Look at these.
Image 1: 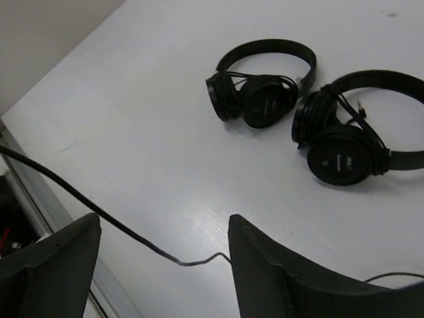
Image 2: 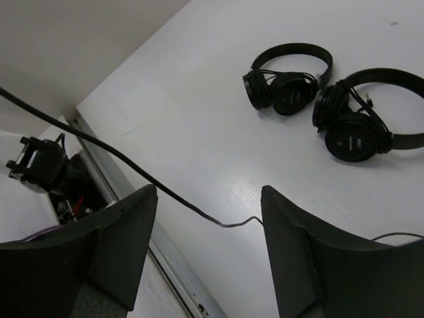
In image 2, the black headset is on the right.
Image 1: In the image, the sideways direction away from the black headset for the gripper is left.
